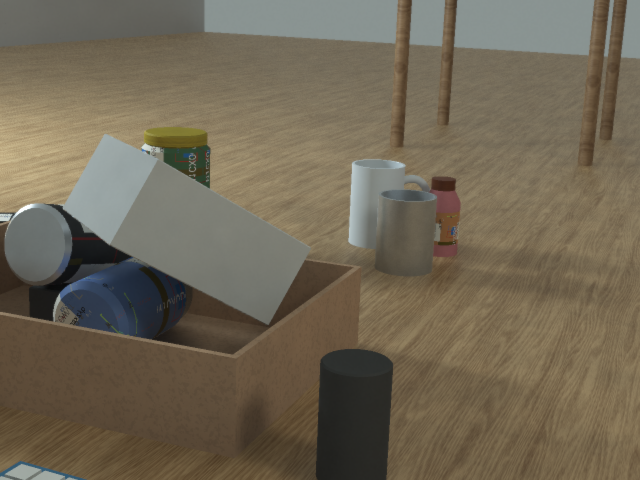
| closer to viewer the cylinder near <354, 415> vs the jar near <125, 300> | cylinder |
| depth at the box near <185, 229> (cm) | 78.3 |
| distance from the spot at <104, 259> to the mug near <405, 232> (cm) | 36.7 |
| farther from camera (the spot at <425, 397> vs the mug near <405, 232>) | mug near <405, 232> |
| camera proximity the spot at <104, 259> vs the spot at <193, 269> | spot at <193, 269> |
